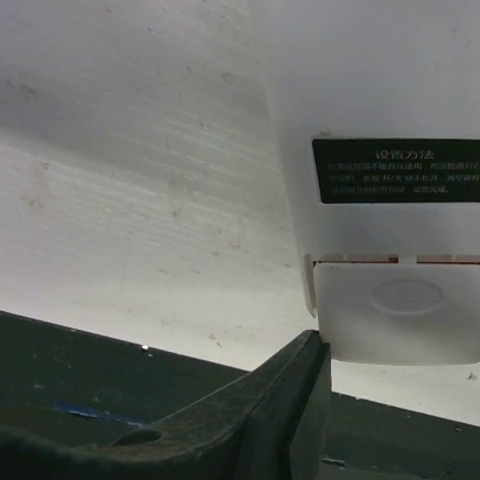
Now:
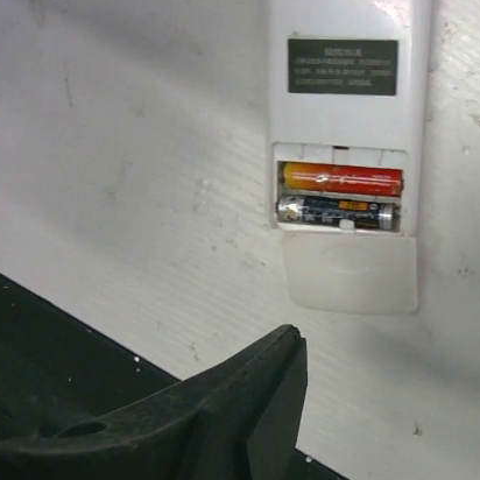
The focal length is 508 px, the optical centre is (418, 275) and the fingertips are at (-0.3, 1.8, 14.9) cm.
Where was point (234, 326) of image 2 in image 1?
[260, 319]
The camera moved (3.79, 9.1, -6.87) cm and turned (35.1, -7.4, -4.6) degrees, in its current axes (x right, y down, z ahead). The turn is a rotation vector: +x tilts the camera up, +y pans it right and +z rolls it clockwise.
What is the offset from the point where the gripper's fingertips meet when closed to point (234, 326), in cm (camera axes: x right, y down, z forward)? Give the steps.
In image 1: (260, 319)
Lens distortion: small
Without the rotation = (260, 319) rotated by (-35.1, 7.4, 4.6) degrees = (279, 676)
Shift in y = 676 - 326 = 350 px
Pixels from centre = 676 - 275 = 401 px
Depth = (focal length · move down - pixels from centre · move ahead) / shift = (508 · 9.1 - 401 · (-6.87)) / 350 = (4622.8 - (-2754.87)) / 350 = 7377.67 / 350 = 21.1 cm
Right of the camera = (x - centre x) · depth / focal length = (234 - 418) · 21.1 / 508 = -7.6 cm
Down from the camera = (y - centre y) · depth / focal length = (326 - 275) · 21.1 / 508 = 2.1 cm
Offset = (right, down, depth) - fingertips = (-7.6, 2.1, 21.1) - (-0.3, 1.8, 14.9) = (-7.3, 0.3, 6.2) cm
Between the fingers? no
